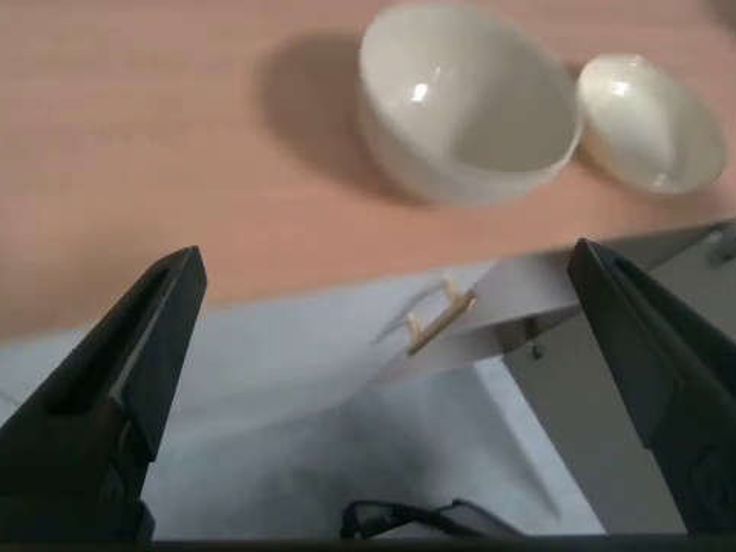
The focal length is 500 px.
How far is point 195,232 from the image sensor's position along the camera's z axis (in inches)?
9.52

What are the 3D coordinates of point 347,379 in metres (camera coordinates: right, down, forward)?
(-0.030, 0.144, 0.694)

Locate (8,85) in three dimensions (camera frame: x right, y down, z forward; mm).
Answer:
(-185, -98, 250)

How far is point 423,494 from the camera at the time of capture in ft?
3.294

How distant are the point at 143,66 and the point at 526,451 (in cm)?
108.4

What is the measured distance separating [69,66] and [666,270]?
72.8 centimetres

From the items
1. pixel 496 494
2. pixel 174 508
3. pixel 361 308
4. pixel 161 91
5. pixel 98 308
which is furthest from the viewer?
pixel 496 494

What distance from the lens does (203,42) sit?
1.019 ft

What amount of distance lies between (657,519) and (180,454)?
823 mm

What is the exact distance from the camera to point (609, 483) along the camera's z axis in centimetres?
89.9

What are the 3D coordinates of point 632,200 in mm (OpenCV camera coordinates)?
(191, -55, 367)

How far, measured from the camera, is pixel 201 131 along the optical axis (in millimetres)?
275

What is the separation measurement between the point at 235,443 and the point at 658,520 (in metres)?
0.742

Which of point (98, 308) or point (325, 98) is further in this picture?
point (325, 98)

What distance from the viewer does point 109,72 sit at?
275mm

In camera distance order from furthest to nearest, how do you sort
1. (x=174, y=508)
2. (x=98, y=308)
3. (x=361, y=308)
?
(x=174, y=508) → (x=361, y=308) → (x=98, y=308)

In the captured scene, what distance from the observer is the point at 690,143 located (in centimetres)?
43.4

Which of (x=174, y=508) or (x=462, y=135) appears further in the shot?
(x=174, y=508)

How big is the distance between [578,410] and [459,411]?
0.267 metres

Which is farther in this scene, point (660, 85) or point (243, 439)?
point (243, 439)

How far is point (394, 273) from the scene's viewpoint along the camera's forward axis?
10.63 inches

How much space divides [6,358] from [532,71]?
344 mm

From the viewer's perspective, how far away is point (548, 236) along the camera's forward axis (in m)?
0.320
